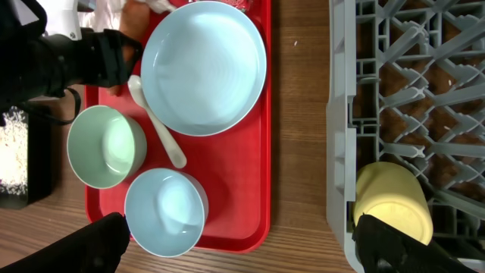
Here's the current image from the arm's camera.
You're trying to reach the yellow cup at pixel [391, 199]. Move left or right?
Right
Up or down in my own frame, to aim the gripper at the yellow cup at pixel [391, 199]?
Down
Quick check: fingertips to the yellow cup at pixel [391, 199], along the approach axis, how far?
3.6 in
